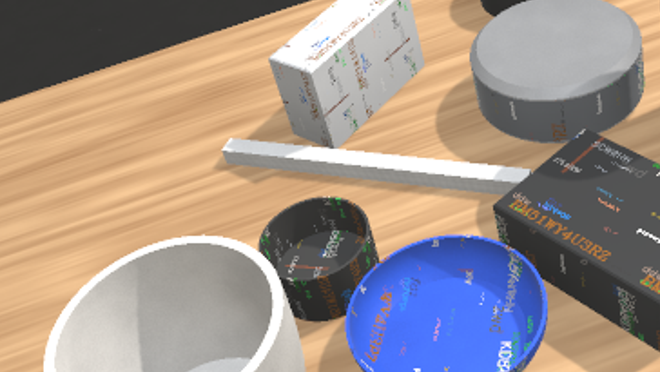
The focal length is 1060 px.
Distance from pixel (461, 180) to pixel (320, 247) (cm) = 7.4
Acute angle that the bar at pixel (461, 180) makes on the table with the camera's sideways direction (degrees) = 23
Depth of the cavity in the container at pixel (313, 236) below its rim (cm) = 2.1
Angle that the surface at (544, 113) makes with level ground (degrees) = 90
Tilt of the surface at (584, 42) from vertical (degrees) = 90
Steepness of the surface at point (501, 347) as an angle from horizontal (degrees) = 0
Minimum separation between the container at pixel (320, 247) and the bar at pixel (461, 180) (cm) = 4.0
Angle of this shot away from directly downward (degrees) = 49
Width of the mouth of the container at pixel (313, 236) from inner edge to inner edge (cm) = 4.7
